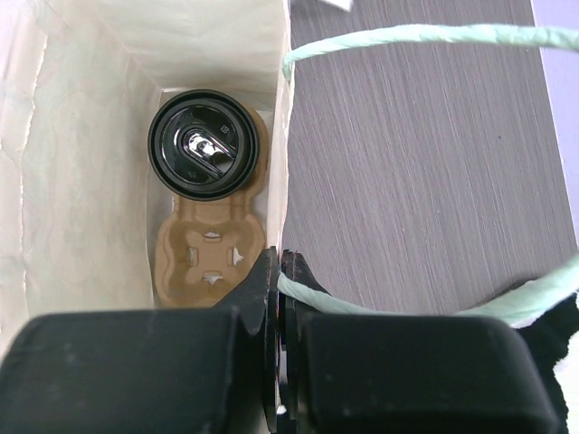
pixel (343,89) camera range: 18 inches.
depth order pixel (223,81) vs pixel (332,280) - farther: Pixel (332,280).
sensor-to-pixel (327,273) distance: 17 inches.
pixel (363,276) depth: 18 inches.
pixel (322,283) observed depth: 17 inches.
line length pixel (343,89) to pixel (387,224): 7 inches.
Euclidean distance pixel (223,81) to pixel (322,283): 10 inches.
